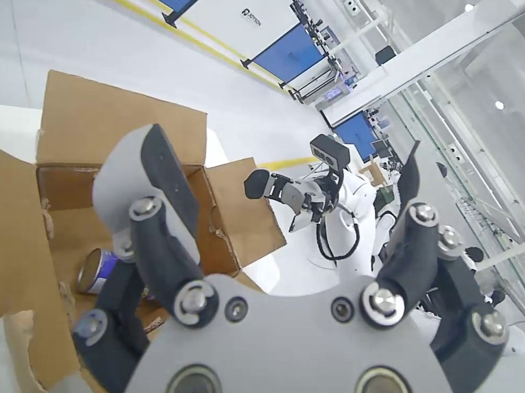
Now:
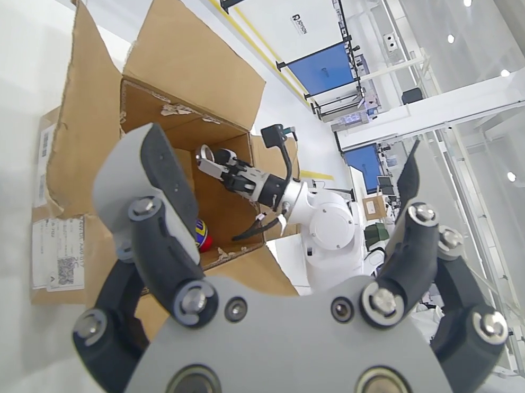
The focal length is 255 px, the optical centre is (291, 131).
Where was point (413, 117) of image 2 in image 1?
[391, 75]
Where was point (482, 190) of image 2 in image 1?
[475, 126]
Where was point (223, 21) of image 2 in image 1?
[173, 37]
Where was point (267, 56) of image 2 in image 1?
[230, 57]
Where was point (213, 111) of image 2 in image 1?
hidden
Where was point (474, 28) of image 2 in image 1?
out of view
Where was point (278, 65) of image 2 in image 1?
[243, 63]
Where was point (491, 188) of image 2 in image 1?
[483, 122]
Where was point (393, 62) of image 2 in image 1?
[360, 25]
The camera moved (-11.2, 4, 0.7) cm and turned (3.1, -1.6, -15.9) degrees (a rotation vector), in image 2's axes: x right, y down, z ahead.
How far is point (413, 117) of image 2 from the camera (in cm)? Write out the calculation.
In image 1: (391, 75)
Lens distortion: small
With the camera's turn undone = (391, 75) rotated by (-3.1, 1.6, 15.9) degrees = (408, 119)
Disparity in x = 408 − 413 = -5 px, too small to triangulate
Depth by eye ≈ 662.6 cm
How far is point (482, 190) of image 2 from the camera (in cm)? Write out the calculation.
In image 1: (475, 126)
Lens distortion: too large to triangulate
Depth by eye ≈ 700.5 cm
